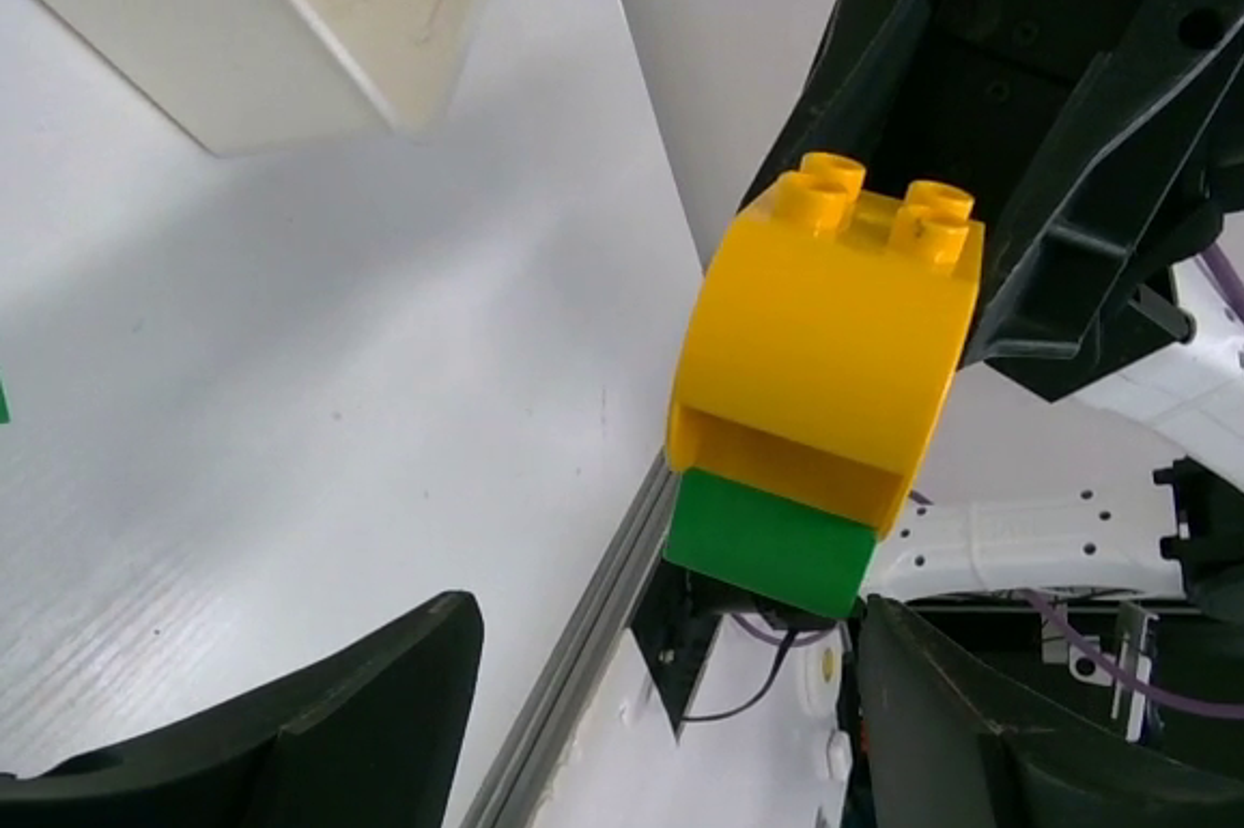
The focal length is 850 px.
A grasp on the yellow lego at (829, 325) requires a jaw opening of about 0.032 m.
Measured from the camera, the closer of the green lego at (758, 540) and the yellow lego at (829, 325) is the yellow lego.
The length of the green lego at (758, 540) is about 0.028 m.
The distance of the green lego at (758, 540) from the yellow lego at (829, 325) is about 0.035 m.
